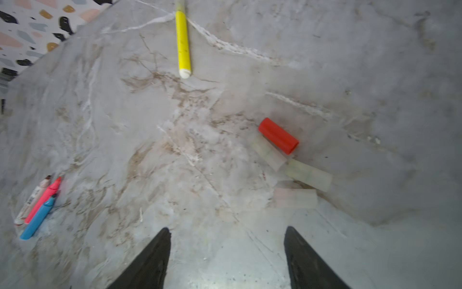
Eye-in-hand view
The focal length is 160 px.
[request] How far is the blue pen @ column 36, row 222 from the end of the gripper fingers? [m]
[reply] 0.434 meters
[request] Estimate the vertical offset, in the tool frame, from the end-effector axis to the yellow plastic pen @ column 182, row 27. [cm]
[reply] 12.1 centimeters up
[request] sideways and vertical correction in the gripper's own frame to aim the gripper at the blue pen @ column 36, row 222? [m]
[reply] 0.364 meters to the left, 0.179 meters down
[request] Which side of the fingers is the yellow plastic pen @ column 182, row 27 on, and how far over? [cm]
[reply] 6.2 centimeters to the left
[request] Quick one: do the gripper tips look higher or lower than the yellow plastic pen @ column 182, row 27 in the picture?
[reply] lower
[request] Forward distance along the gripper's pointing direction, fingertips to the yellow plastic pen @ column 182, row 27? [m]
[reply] 0.215 meters
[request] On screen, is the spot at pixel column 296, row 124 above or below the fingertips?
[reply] above
